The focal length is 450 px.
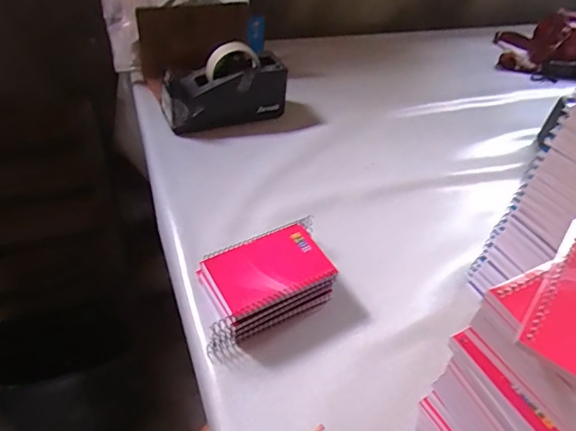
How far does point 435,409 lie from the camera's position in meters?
0.36

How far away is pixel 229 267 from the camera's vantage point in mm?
495

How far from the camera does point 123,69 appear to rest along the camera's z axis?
2.657ft

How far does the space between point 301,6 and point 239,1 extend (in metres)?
0.35

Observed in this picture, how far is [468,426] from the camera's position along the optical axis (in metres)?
0.33

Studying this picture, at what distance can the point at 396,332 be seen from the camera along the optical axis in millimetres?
512

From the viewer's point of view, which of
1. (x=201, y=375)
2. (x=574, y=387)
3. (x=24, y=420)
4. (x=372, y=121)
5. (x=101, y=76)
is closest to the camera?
(x=574, y=387)

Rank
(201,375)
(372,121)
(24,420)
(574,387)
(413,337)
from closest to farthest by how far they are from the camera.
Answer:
(574,387)
(201,375)
(413,337)
(372,121)
(24,420)

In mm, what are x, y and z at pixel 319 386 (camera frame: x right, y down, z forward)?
(32, 174, 459)

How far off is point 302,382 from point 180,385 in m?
0.73

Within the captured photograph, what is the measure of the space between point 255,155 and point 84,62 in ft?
1.31

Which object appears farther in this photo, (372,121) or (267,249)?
(372,121)

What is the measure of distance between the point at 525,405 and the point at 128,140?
0.97 m

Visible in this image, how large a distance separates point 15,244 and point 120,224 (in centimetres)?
24.7

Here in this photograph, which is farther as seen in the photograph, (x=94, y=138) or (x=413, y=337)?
(x=94, y=138)

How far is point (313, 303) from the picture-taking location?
1.697 ft

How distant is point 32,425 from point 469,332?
1080mm

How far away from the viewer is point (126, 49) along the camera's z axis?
2.473 feet

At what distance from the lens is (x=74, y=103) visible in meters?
0.94

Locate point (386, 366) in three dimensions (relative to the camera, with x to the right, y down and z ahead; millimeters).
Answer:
(104, 160, 478)

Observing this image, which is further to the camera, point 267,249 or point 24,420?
point 24,420

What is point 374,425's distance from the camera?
1.435 feet

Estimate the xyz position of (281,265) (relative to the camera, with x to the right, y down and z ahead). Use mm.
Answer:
(-8, 56, 508)
